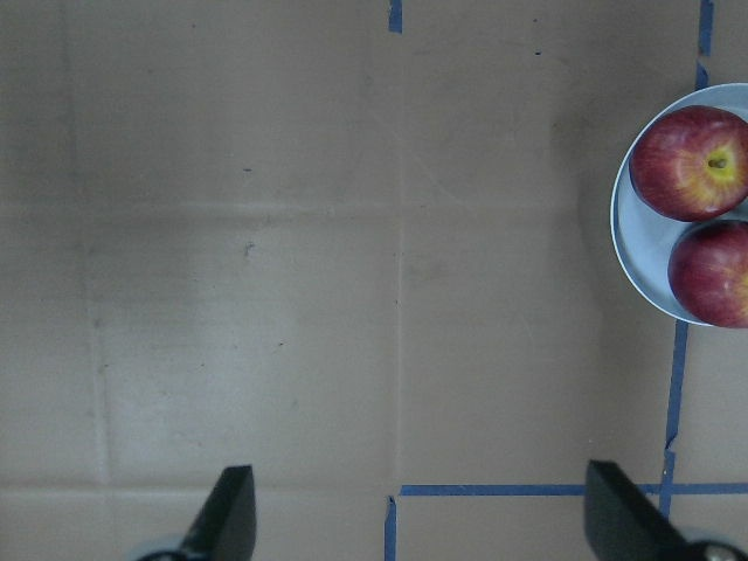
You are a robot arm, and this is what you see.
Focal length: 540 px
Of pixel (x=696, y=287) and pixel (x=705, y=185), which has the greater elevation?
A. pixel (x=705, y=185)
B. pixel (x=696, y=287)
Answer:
A
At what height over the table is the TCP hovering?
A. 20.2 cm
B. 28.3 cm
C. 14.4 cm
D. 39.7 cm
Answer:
B
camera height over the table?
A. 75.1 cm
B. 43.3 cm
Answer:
B
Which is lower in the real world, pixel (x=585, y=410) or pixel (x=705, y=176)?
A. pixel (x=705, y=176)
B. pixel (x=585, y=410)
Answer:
B
